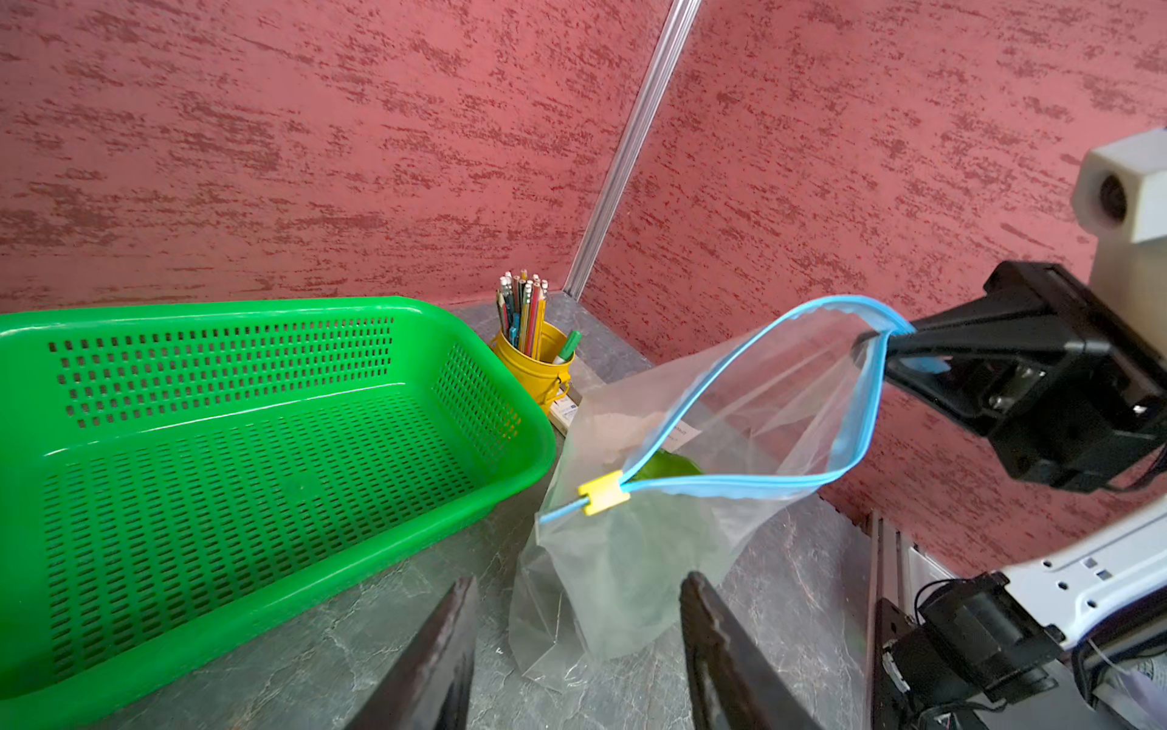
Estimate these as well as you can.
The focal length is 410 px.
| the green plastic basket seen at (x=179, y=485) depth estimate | 318 mm. |
